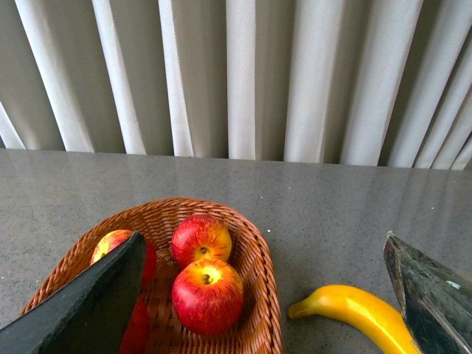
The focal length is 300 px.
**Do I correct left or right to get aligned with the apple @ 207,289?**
Left.

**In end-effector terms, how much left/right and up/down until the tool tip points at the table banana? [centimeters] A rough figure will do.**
12 centimeters to the right; 21 centimeters down.

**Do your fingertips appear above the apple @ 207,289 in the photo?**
Yes.

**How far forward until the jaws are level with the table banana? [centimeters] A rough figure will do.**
About 14 centimeters.

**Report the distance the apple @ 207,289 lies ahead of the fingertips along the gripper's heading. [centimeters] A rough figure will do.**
About 11 centimeters.

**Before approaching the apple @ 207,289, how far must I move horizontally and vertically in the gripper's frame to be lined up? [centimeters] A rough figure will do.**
3 centimeters to the left; 15 centimeters down.

